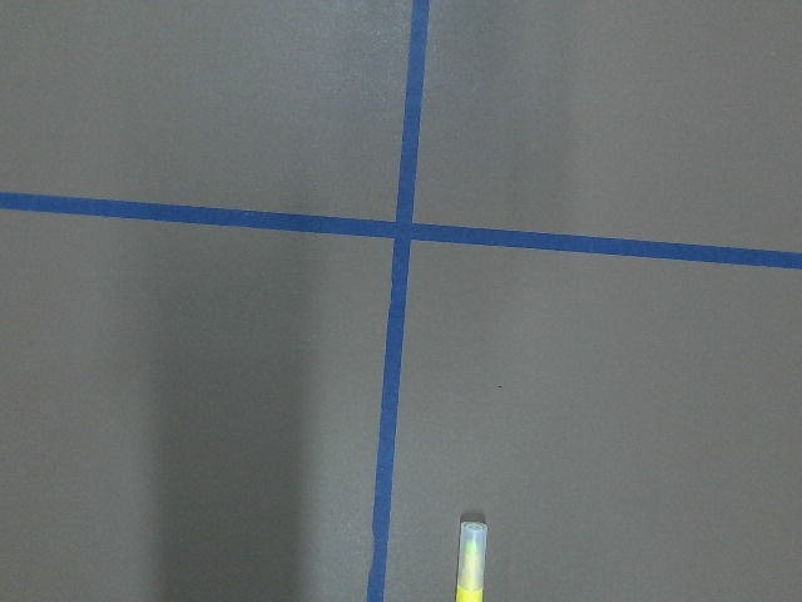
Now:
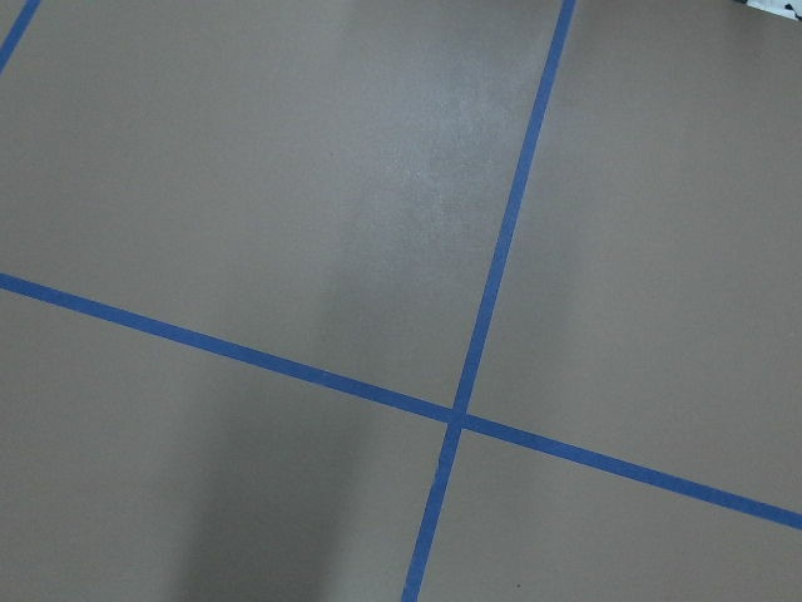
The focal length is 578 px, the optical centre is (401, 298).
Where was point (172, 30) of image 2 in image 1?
out of view
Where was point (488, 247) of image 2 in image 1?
[401, 25]
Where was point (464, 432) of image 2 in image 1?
[413, 243]
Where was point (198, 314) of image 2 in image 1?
[86, 177]
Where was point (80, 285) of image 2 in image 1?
out of view
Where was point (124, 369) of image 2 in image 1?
[24, 256]
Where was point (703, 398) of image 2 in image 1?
[673, 150]
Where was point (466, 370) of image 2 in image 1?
[403, 176]
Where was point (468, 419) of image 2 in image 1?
[415, 229]
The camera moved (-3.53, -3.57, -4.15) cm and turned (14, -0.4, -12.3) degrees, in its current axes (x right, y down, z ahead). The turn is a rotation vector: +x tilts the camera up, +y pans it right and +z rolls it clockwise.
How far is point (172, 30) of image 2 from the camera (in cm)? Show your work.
Match in image 1: out of view, so can't triangulate
Estimated depth ≈ 45.4 cm
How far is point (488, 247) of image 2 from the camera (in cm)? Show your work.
Match in image 1: (401, 25)
Lens distortion: small
With the camera's turn undone = (401, 25) rotated by (-14, 0.4, 12.3) degrees = (444, 188)
Parallax in y = 188 − 247 = -59 px
Pixels from centre = 188 − 298 = -110 px
Depth = (focal length × move down − pixels from centre × move ahead) ÷ parallax = (578 × (-3.57) − (-110) × (-4.15)) ÷ (-59) = (-2063.46 − 456.5) ÷ (-59) = -2519.96 ÷ (-59) = 42.7 cm
